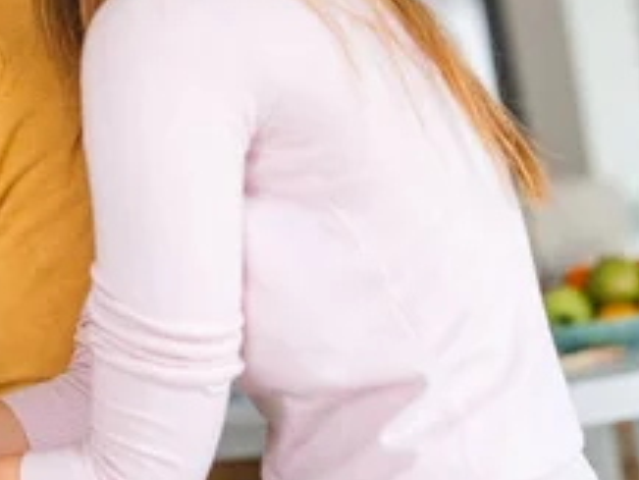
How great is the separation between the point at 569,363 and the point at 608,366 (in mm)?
90

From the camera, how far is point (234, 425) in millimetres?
2867

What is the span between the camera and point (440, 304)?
119 centimetres

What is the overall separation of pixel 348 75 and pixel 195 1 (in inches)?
4.3

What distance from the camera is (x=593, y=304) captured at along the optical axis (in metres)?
3.19

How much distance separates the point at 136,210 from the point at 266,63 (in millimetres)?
120

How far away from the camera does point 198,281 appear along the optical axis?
1107 millimetres

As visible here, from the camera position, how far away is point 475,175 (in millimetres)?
1230

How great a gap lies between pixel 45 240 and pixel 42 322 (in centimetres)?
6

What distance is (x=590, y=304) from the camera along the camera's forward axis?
3195 mm

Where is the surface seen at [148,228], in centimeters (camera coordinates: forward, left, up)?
(110, 10, 1)

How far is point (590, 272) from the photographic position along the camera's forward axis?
3.25 metres

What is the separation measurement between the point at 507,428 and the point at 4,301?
38 centimetres

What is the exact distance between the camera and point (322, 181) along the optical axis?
3.84 ft

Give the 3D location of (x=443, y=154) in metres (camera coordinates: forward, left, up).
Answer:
(1.21, -0.08, 0.05)

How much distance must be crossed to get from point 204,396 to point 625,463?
8.35 feet

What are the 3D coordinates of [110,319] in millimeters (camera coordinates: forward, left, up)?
(1129, 125, -47)

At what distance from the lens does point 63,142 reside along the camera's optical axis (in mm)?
1384
